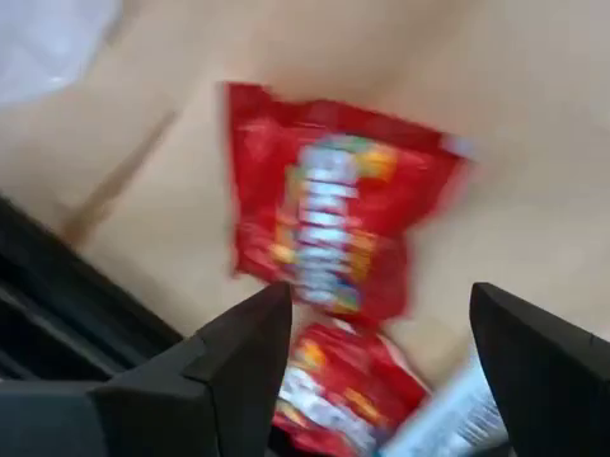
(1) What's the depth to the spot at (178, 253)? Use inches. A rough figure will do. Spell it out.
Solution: seven inches
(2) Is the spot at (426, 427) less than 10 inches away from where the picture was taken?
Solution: yep
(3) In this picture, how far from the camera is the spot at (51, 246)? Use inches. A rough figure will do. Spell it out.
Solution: seven inches
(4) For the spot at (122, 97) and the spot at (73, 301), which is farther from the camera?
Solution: the spot at (73, 301)
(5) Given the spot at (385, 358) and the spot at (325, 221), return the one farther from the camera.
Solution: the spot at (385, 358)
